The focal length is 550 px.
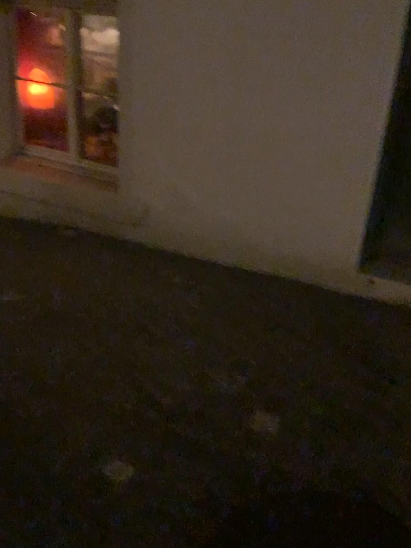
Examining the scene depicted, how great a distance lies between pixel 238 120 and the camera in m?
2.70

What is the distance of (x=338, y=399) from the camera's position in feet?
6.72

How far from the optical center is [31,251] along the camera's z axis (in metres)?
3.10

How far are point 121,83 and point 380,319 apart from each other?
1.81 metres

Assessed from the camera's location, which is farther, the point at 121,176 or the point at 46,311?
the point at 121,176

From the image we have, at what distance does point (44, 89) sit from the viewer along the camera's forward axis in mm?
3693

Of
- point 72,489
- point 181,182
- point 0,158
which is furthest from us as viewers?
point 0,158

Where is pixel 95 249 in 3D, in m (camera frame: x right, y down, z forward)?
(-0.63, -0.14, 3.14)

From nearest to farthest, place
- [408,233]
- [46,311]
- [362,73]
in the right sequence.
[362,73]
[46,311]
[408,233]

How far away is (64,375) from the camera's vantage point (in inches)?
84.3

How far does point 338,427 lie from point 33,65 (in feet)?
10.6

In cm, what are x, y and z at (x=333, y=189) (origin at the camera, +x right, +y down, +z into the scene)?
(62, -41, 261)

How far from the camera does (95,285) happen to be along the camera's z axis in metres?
2.77

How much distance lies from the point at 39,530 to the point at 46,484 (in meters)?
0.16

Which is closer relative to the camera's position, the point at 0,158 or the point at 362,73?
the point at 362,73

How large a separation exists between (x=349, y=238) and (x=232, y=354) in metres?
0.89

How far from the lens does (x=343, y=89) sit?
242 cm

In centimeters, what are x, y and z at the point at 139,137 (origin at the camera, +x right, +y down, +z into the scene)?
(-36, -75, 300)

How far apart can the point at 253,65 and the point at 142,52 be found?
2.07 feet

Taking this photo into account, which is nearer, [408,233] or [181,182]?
[408,233]

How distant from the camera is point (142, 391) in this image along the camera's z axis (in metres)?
2.07

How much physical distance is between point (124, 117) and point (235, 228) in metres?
0.87

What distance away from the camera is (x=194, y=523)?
156 cm
